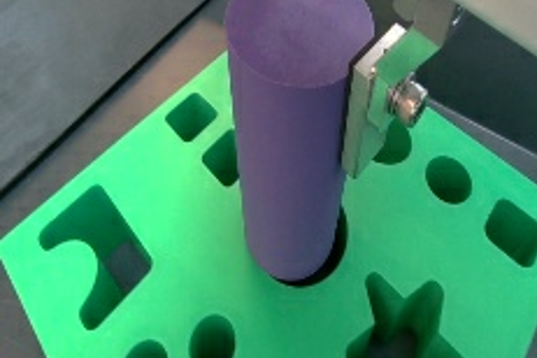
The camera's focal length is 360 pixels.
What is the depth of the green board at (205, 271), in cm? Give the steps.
Physical span: about 26.5 cm
Edge pixels: (22, 224), (524, 354)
Span in the image = sqrt((524 - 22)^2 + (354 - 224)^2) = 519 px
Distance from the camera = focal length * physical span / span in the image = 360 * 26.5 / 519 = 18.4 cm
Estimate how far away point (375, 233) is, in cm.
19.7
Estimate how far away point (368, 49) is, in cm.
11.4
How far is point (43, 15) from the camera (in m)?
0.296
